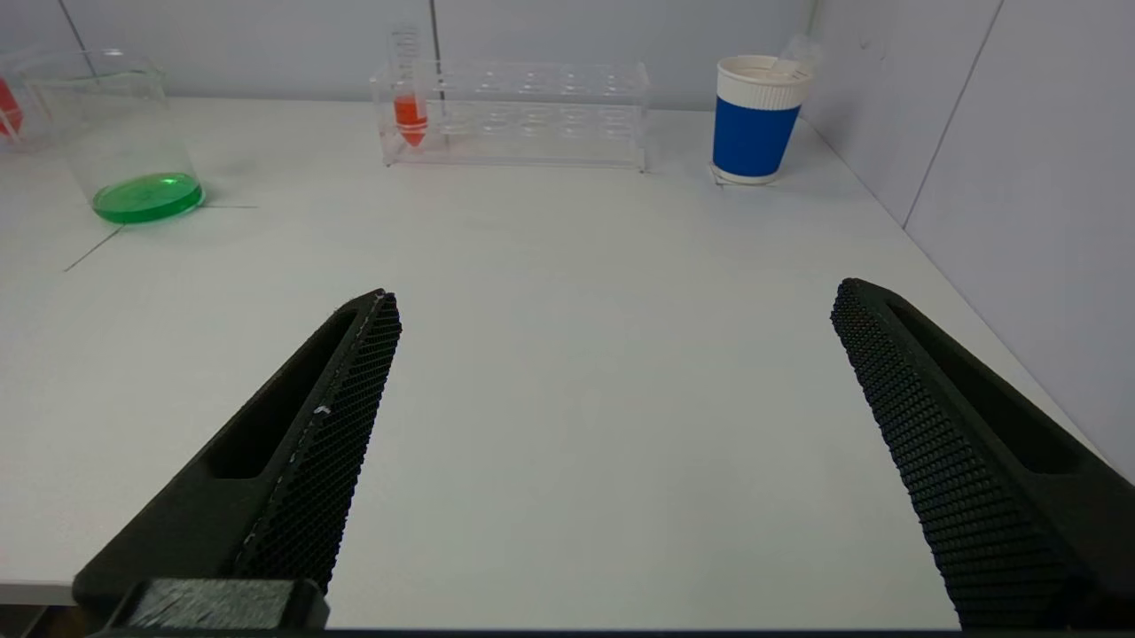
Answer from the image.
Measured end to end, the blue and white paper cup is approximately 11 centimetres.
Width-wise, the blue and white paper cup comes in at 6 centimetres.
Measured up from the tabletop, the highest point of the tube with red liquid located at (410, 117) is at 8 centimetres.
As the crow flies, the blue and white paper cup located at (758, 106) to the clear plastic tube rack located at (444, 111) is 30 centimetres.
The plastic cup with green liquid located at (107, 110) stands 10 centimetres high.
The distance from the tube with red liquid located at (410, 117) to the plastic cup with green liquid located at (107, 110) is 21 centimetres.
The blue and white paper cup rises 9 centimetres from the tabletop.
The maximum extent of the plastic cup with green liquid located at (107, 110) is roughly 14 centimetres.
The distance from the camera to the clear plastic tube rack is 58 centimetres.
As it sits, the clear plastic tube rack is 6 centimetres tall.
